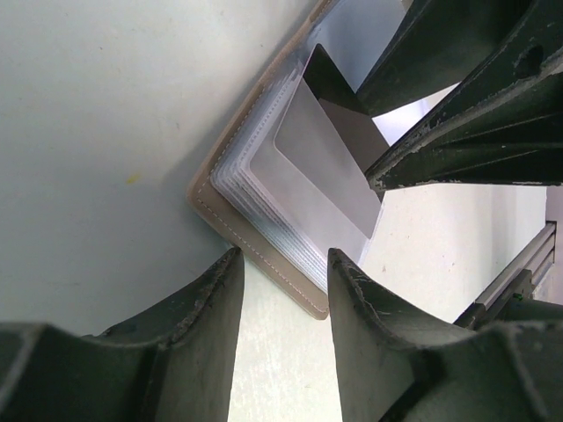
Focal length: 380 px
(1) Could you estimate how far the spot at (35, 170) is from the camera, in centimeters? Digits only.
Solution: 10
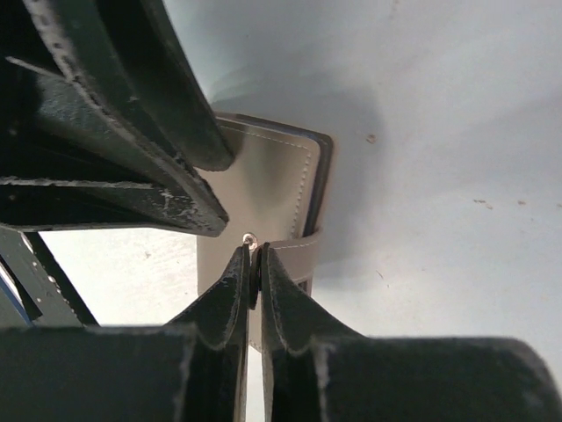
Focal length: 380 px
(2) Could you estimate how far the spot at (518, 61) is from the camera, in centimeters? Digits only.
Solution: 15
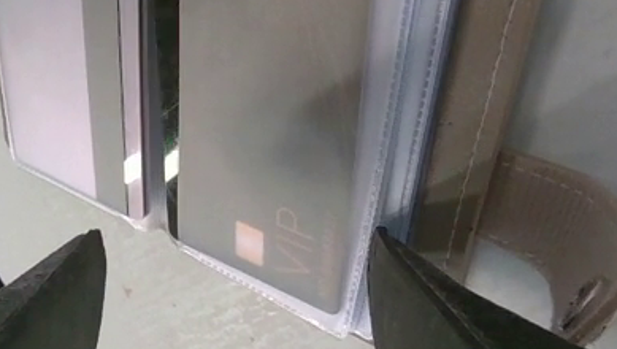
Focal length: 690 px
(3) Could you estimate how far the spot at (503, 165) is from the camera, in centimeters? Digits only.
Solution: 13
